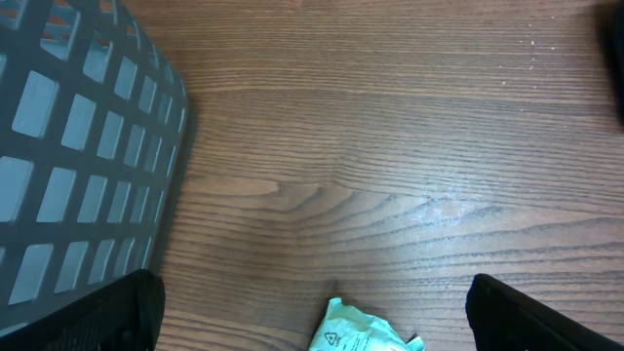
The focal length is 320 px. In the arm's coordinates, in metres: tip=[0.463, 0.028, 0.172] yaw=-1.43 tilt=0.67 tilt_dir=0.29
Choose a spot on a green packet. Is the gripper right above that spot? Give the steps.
Green packet: pixel (352, 331)
Going straight down, the gripper lands at: (336, 258)
Offset right in the image ≈ 0.013 m
Offset up in the image ≈ -0.051 m
Image right, in the arm's axes = (cos(yaw), sin(yaw)) = (cos(-1.43), sin(-1.43)) = (0.140, -0.990)
Image up, in the arm's axes = (-sin(yaw), cos(yaw)) = (0.990, 0.140)
Move = offset right * image right + offset up * image up = 0.013 * (0.140, -0.990) + (-0.051) * (0.990, 0.140) = (-0.049, -0.020) m
Target = tip + move = (0.463, 0.028) + (-0.049, -0.020) = (0.414, 0.008) m
Length of the move = sqrt((-0.049)^2 + (-0.020)^2) = 0.053 m
Lined up (within 0.02 m)? 0.053 >= 0.02, so no
